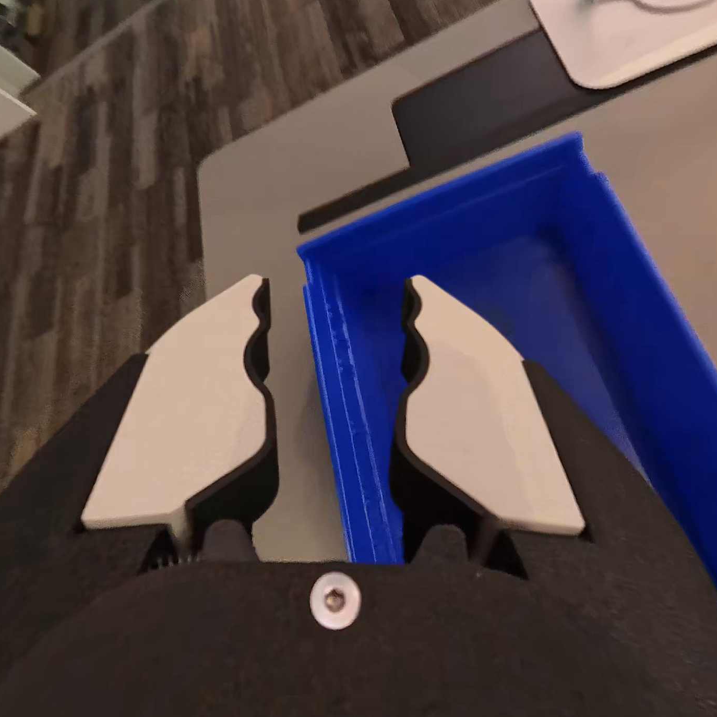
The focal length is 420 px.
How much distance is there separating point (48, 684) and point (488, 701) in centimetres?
4.4

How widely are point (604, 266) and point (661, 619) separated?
28.2 centimetres

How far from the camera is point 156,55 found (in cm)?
193.2

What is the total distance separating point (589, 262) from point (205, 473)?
32.3cm

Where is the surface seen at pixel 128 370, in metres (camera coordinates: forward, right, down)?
(0.086, -0.048, 0.002)

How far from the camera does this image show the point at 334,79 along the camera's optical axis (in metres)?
1.433

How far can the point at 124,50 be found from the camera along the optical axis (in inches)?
81.55

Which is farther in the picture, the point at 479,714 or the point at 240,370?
the point at 240,370

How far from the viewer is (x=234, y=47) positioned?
170.4cm

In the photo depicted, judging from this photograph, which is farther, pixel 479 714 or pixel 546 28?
pixel 546 28

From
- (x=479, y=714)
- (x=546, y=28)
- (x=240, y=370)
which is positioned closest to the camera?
(x=479, y=714)

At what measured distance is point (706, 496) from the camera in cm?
26.6

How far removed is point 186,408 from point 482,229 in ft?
1.037

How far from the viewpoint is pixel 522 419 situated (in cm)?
8.2

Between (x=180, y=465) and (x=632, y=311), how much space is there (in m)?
0.290

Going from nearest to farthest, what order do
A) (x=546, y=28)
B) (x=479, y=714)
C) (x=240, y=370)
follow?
(x=479, y=714)
(x=240, y=370)
(x=546, y=28)

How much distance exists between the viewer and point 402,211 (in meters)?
0.301

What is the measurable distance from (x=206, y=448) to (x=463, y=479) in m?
0.043

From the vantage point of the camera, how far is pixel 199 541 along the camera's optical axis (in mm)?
68

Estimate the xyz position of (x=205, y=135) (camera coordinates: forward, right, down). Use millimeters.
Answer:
(1644, -653, -949)

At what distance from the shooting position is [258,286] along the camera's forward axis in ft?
0.375

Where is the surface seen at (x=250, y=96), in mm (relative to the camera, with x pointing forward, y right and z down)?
(1591, -449, -1086)
